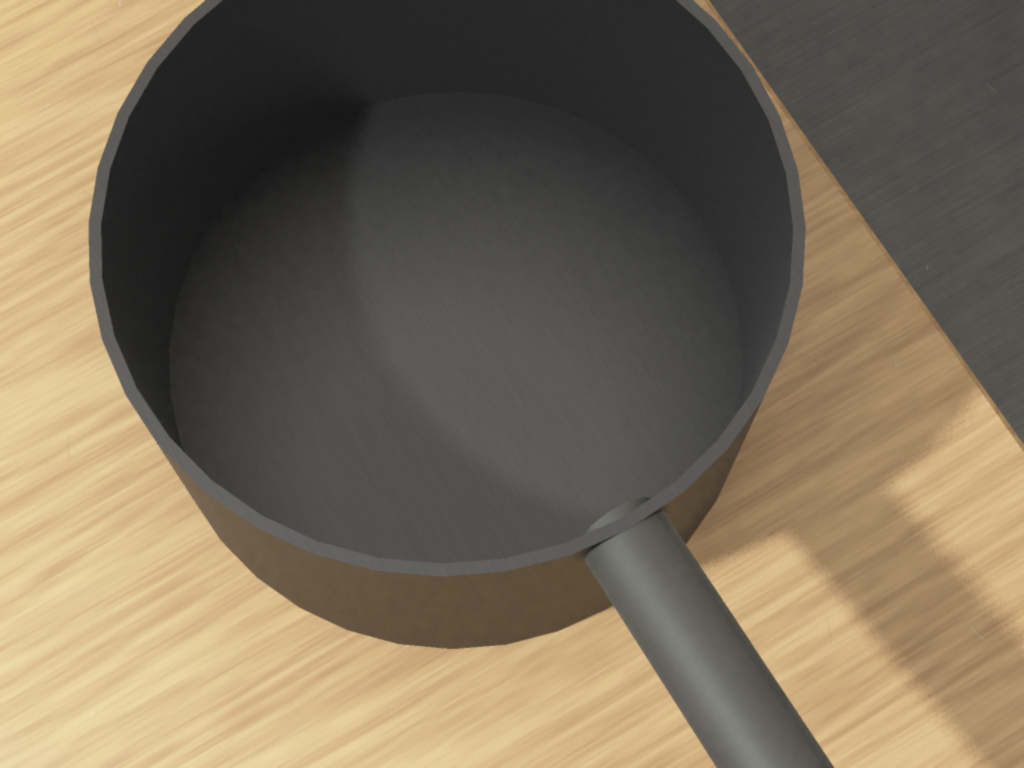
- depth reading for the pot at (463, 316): 60.2 cm
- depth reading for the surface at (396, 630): 55.8 cm
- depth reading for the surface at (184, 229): 59.2 cm
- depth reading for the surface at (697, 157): 58.6 cm
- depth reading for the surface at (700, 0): 63.8 cm
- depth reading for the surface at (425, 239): 61.0 cm
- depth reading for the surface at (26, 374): 60.1 cm
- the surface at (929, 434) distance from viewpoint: 59.6 cm
